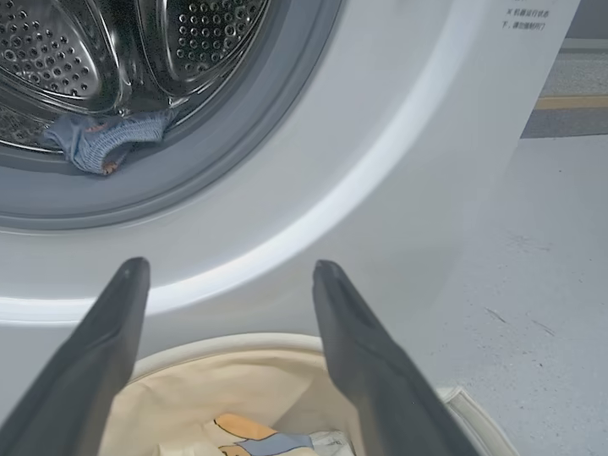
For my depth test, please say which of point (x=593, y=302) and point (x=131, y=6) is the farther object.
point (x=593, y=302)
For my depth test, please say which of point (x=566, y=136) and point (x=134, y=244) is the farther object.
point (x=566, y=136)
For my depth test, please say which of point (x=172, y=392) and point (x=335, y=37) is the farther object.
point (x=172, y=392)
